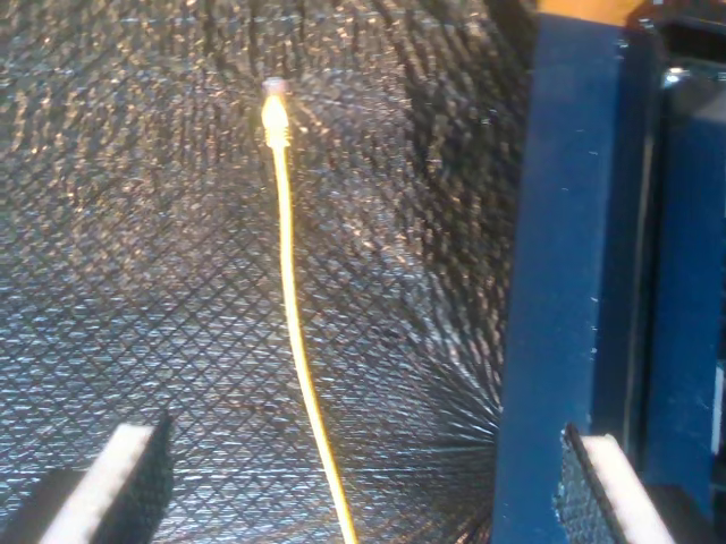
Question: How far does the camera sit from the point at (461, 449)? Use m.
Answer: 0.404 metres

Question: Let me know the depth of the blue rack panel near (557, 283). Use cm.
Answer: 46.1 centimetres

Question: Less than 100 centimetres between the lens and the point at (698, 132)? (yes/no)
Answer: yes

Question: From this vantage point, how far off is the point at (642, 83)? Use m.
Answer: 0.457 metres

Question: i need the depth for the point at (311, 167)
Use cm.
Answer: 39.0 centimetres

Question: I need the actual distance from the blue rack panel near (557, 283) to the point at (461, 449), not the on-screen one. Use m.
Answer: 0.132 metres

